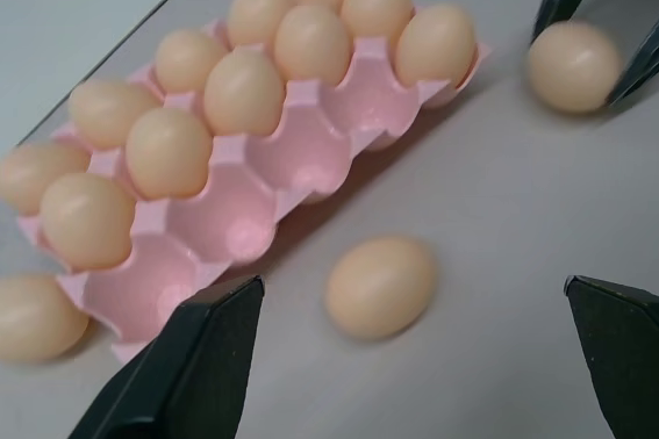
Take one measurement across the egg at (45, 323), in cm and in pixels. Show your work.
Physical size ~ 3.7 cm
Edge pixels: (45, 274), (45, 361)
Size in pixels = 361 - 274 = 87 px
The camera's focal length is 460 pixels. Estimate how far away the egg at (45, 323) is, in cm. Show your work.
Depth = focal length * physical size / size in pixels = 460 * 3.7 / 87 = 19.6 cm
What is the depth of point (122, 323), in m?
0.19
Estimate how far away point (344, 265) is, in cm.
17.8
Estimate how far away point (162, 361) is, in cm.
6.4
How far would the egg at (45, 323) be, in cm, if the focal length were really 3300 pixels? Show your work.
Depth = focal length * physical size / size in pixels = 3300 * 3.7 / 87 = 140.3 cm
